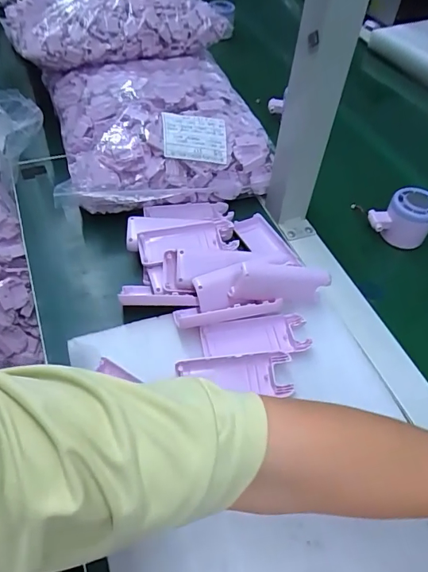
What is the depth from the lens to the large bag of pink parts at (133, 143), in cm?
59.7
